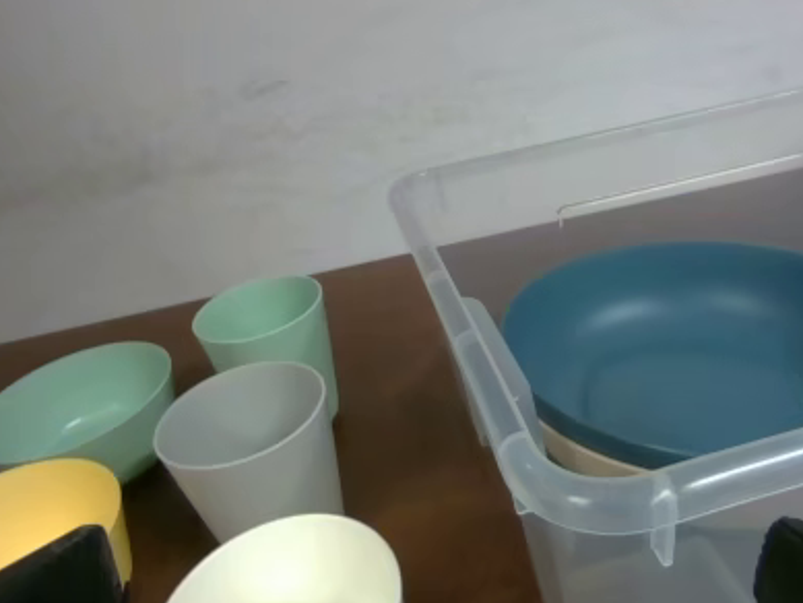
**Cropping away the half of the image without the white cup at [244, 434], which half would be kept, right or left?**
Left.

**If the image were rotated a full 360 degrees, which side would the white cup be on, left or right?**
Left.

